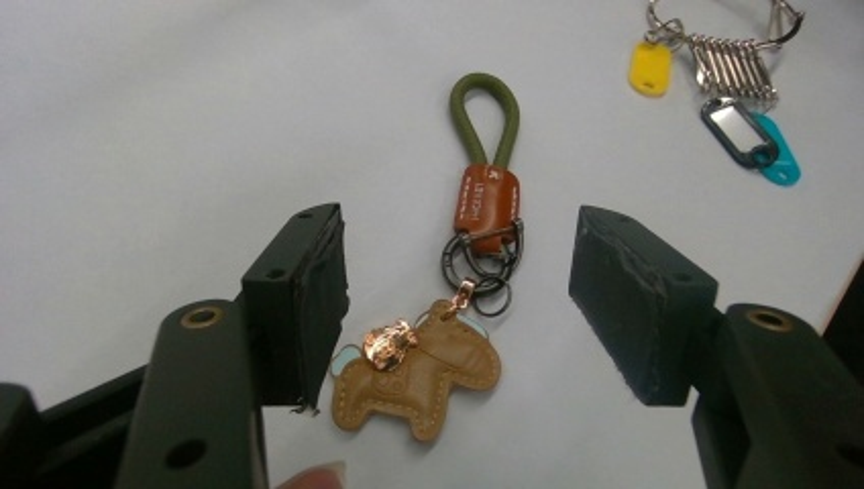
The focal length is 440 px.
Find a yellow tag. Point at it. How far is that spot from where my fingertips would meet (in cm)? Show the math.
Where the fingertips would meet: pixel (451, 225), depth ≈ 10.8 cm
Yellow tag: pixel (653, 56), depth ≈ 25.6 cm
Ahead = object depth − fingertip depth = 25.6 − 10.8 = 14.8 cm
Right of the fingertips ≈ 12.4 cm
Down from the fingertips ≈ -10.6 cm
Straight-line distance = √(ahead² + right² + down²) = √(14.8² + 12.4² + (-10.6)²) = 22.0 cm
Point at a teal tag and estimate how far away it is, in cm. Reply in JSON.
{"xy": [783, 172], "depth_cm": 22.5}
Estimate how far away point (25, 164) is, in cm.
17.5
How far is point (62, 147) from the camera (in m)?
0.181
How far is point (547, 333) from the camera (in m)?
0.169
